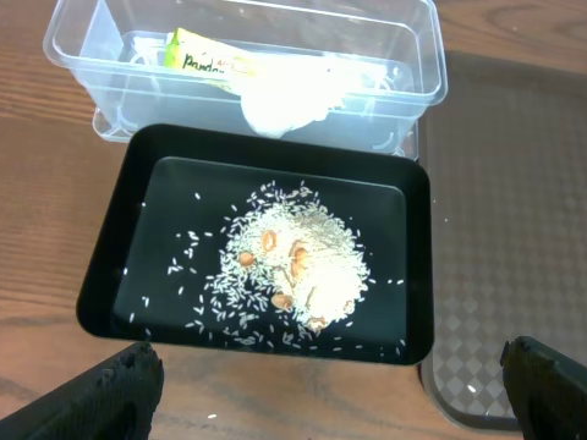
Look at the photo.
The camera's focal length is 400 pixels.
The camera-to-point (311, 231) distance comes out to 14.5 inches.
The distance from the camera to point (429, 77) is 13.6 inches.
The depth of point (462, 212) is 15.3 inches.
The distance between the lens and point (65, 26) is 13.0 inches.
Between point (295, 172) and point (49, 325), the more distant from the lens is point (295, 172).
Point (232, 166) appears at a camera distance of 15.5 inches.
